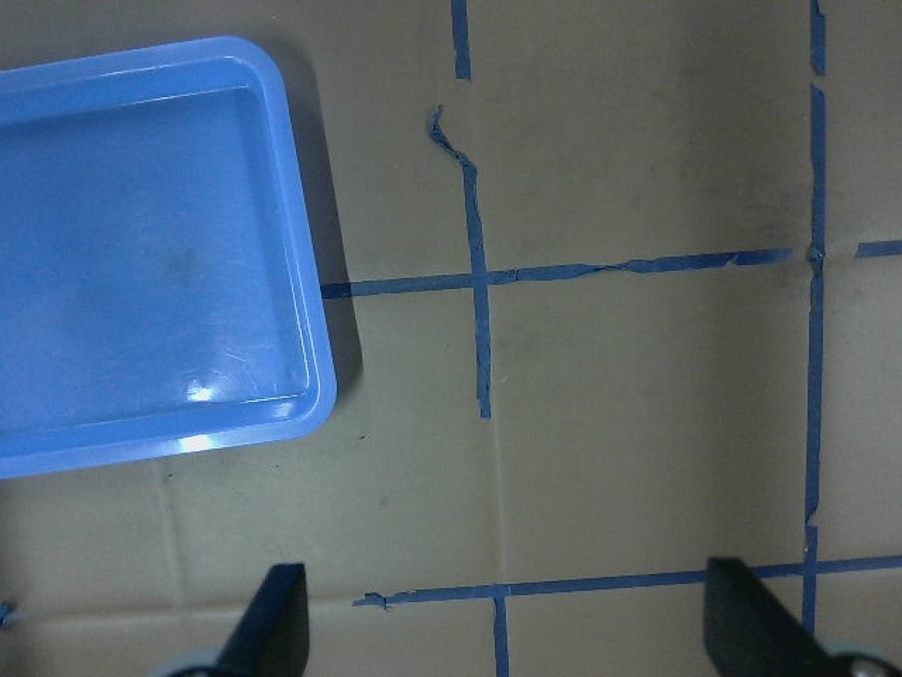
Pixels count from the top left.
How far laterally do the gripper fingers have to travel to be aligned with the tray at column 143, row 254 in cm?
Left by 23.3 centimeters.
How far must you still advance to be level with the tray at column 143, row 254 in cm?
31.3 centimeters.
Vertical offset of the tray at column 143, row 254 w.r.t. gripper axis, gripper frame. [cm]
Up by 8.3 centimeters.
